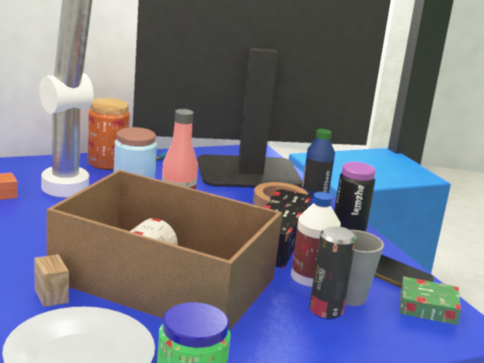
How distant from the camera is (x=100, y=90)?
1.632m

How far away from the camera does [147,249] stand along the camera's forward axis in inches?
41.43

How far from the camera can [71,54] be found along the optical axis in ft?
4.369

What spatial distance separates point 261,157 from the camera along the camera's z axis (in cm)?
160.8

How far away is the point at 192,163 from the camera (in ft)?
4.140

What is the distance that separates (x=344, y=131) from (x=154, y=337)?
77.3 cm

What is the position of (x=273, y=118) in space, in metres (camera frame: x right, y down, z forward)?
(0.068, -0.136, 1.606)

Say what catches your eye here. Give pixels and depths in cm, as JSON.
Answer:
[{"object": "jar", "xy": [355, 195], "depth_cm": 135.0}]

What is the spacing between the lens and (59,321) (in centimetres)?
102.6

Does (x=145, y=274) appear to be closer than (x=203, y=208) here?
Yes

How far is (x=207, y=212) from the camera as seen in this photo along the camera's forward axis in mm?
1225

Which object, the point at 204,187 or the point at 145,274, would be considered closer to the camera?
the point at 145,274

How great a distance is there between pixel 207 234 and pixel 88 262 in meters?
0.220

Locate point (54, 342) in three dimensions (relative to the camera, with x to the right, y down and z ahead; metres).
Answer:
(-0.251, 0.215, 0.994)

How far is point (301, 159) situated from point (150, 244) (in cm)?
149.8

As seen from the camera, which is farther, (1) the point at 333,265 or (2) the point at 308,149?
(2) the point at 308,149

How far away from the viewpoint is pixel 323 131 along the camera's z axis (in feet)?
4.995

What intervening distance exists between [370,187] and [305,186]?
0.745 feet
